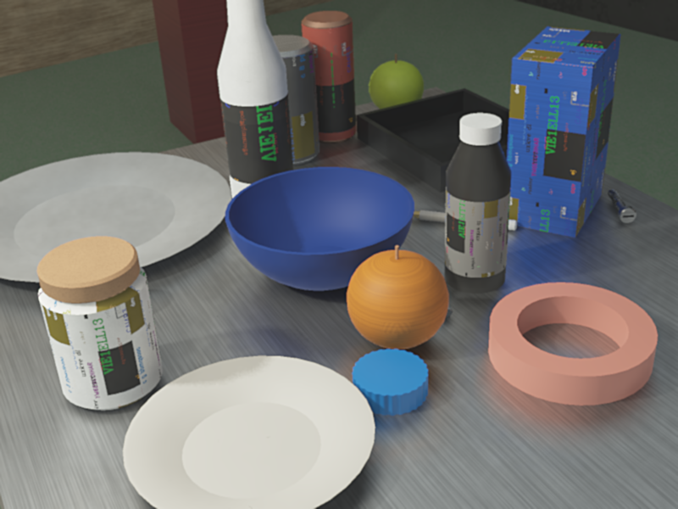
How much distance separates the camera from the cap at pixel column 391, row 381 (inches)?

23.2 inches

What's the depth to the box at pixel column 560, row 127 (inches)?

28.9 inches

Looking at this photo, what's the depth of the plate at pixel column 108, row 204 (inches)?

34.0 inches

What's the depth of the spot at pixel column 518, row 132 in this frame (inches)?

29.7 inches

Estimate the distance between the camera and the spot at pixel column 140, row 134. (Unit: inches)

108.9 inches

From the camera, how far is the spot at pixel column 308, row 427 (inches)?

22.6 inches

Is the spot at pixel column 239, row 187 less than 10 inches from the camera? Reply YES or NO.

NO

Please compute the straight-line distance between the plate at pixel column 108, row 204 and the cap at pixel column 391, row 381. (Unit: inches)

15.8 inches

